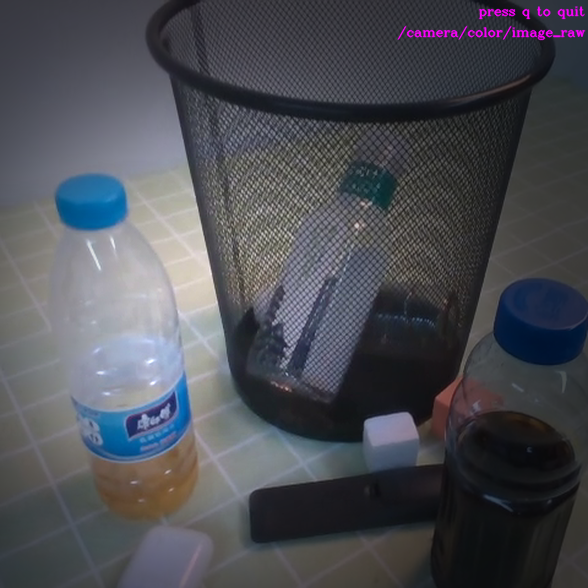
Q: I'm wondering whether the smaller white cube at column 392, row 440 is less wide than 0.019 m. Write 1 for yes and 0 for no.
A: 0
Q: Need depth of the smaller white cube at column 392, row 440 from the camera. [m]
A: 0.486 m
